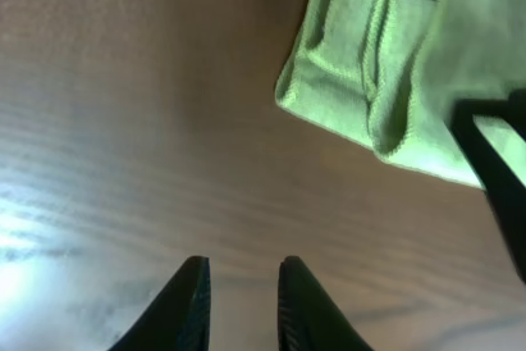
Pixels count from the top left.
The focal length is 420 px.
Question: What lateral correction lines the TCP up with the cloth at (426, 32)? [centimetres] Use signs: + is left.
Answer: -10.4

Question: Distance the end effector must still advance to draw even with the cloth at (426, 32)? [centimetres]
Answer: 16.2

